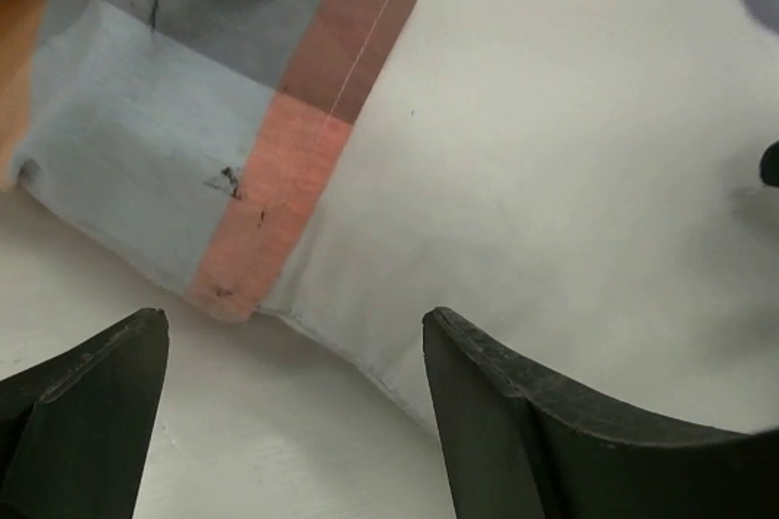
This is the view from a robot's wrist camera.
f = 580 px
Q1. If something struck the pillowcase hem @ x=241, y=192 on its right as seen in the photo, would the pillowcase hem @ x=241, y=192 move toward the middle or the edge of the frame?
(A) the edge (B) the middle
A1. (A)

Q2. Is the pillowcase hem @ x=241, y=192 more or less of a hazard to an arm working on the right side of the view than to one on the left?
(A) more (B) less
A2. (B)

